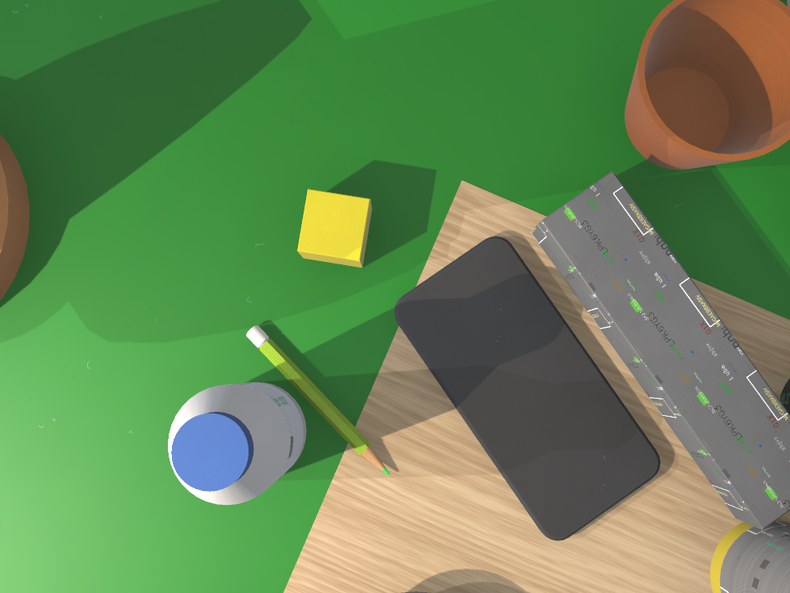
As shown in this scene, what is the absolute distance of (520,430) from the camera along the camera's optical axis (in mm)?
479

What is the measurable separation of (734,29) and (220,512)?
35.0 centimetres

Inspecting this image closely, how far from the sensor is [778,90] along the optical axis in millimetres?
451

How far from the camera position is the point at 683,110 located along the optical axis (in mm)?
496

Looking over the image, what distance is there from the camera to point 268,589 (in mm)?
482

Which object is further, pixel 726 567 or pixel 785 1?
pixel 785 1

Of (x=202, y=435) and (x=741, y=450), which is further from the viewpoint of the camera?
(x=741, y=450)

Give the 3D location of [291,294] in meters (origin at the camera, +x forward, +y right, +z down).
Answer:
(0.493, -0.054, -0.001)

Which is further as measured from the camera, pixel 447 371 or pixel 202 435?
pixel 447 371

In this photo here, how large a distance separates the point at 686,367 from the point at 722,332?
0.025 meters

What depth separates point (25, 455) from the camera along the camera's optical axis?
48.7 centimetres

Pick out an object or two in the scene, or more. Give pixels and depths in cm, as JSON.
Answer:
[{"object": "cup", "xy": [712, 83], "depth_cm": 49.7}, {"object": "box", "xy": [675, 347], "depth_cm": 45.3}]

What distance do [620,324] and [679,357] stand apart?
3.2 cm

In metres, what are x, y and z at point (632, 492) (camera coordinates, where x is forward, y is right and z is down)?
(0.478, 0.120, 0.099)

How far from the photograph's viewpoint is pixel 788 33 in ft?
1.418

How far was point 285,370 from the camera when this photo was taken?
0.482m

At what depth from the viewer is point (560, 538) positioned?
1.558ft

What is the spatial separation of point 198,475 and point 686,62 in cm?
32.4
